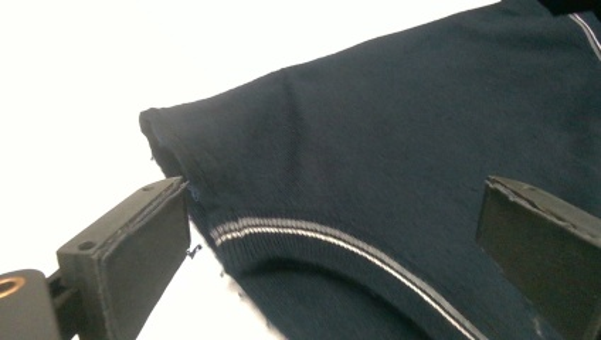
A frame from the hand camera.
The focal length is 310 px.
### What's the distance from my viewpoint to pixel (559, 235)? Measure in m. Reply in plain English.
From the lens, pixel (559, 235) is about 0.066 metres away.

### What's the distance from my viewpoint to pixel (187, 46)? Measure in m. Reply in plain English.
From the lens, pixel (187, 46) is about 0.255 metres away.

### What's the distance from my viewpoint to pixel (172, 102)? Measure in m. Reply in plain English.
From the lens, pixel (172, 102) is about 0.213 metres away.

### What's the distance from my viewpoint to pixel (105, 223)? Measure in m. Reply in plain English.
From the lens, pixel (105, 223) is about 0.068 metres away.

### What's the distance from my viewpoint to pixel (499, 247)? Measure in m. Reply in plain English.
From the lens, pixel (499, 247) is about 0.084 metres away.

